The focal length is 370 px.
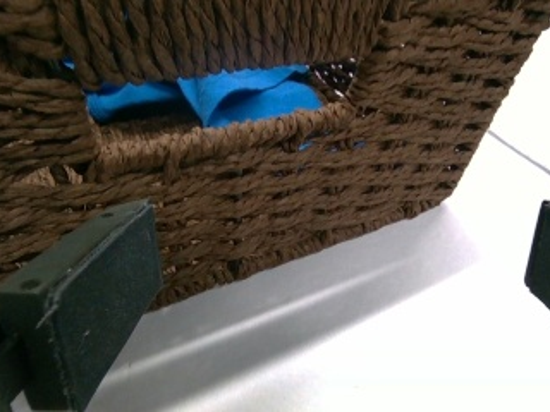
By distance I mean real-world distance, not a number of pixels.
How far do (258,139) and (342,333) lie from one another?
0.284ft

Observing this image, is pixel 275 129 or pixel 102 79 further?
pixel 275 129

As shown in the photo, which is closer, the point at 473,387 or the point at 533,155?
the point at 473,387

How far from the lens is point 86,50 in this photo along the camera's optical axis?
0.266ft

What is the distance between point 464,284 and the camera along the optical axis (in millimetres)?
171

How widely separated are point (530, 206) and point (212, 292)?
191mm

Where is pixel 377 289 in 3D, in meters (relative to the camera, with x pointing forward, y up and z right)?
(0.167, -0.038, 0.047)

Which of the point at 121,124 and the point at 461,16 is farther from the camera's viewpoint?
the point at 121,124

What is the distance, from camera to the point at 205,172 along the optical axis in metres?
0.122

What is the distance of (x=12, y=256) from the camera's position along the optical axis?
11.2 cm

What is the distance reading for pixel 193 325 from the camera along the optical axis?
0.153 meters

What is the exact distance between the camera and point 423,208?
0.199 meters

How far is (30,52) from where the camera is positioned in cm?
7.9

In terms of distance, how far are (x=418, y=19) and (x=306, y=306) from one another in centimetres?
11.6

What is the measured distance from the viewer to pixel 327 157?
14.3 cm

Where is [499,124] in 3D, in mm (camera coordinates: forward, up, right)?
(280, 65, 177)

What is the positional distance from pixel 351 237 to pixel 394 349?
5.7 centimetres

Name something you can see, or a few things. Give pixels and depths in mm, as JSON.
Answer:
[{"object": "basket wall", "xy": [284, 187], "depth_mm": 142}]
